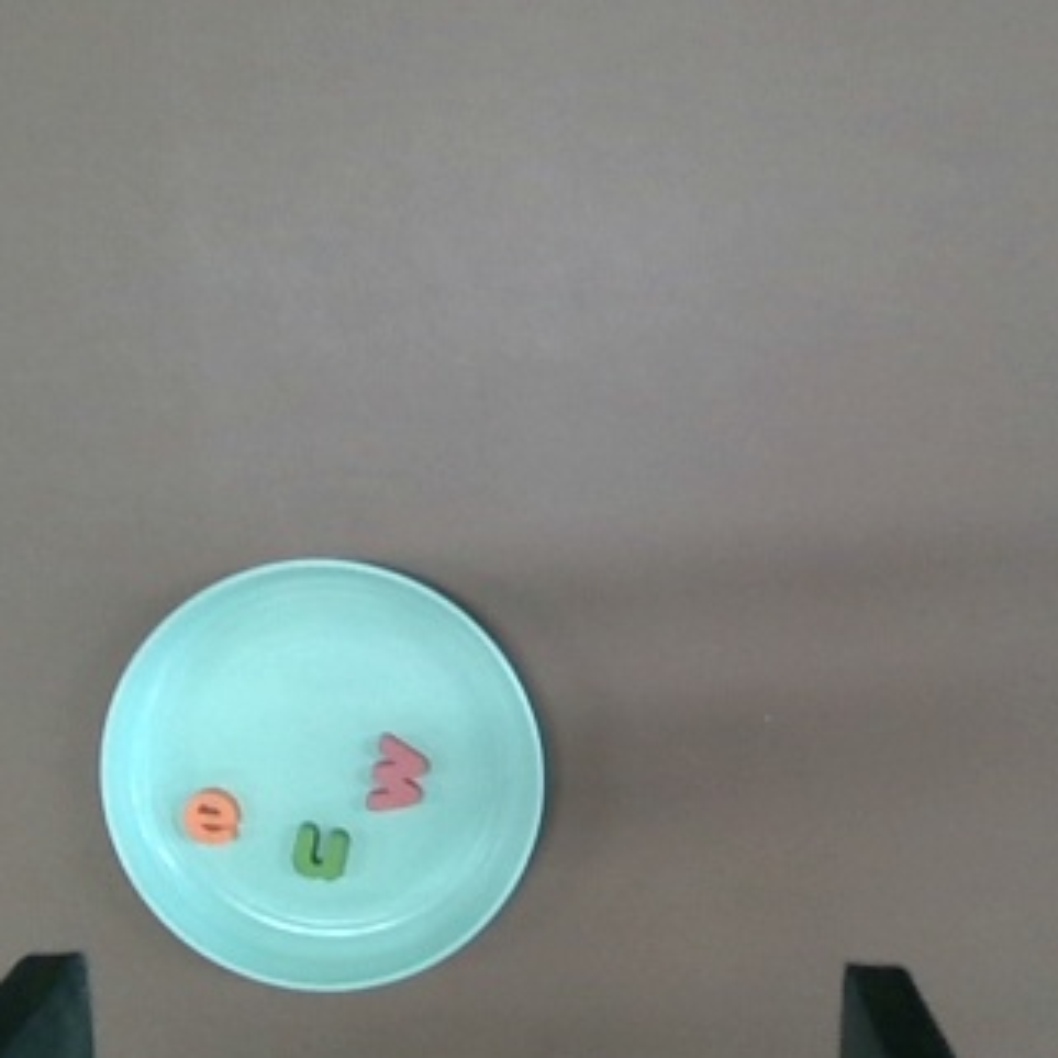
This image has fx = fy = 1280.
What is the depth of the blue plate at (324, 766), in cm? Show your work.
True size ≈ 19.8 cm
Edge pixels: (103, 776), (542, 776)
Size in pixels = 542 - 103 = 439 px
Depth = focal length × true size / size in pixels = 1280 × 19.8 / 439 = 57.7 cm
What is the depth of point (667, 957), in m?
0.601
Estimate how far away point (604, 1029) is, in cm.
60.5
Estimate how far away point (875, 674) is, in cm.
58.9
